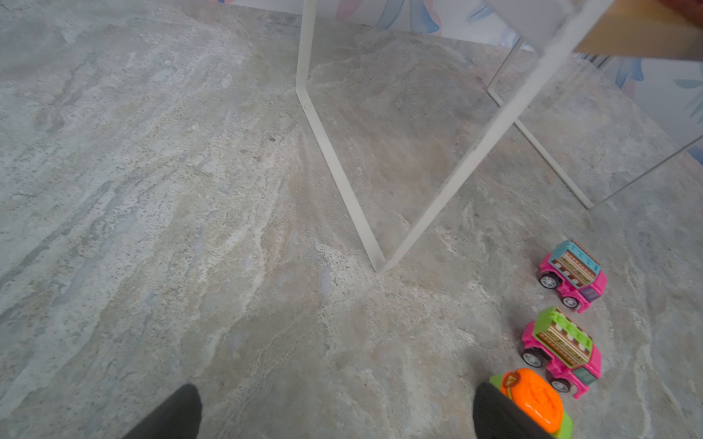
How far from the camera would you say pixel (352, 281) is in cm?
Roughly 20.3cm.
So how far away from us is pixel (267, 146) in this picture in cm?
Roughly 25.0cm.
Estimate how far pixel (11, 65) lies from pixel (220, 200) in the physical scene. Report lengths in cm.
Roughly 20.1cm.
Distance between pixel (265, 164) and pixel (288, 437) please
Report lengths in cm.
Roughly 18.3cm.
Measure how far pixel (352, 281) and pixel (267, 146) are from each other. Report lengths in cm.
Roughly 13.4cm.
